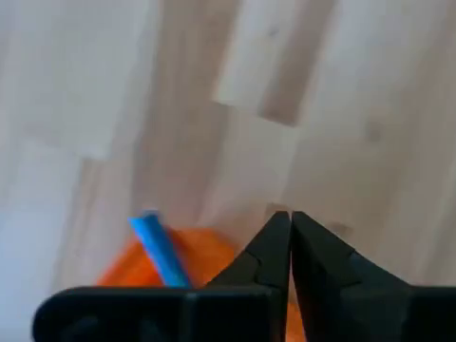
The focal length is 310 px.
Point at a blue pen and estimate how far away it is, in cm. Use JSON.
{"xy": [160, 249], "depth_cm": 15.1}
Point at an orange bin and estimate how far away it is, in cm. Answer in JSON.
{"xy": [150, 275], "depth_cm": 16.4}
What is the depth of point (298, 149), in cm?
15.8
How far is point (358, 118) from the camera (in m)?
0.16
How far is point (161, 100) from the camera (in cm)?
15.6
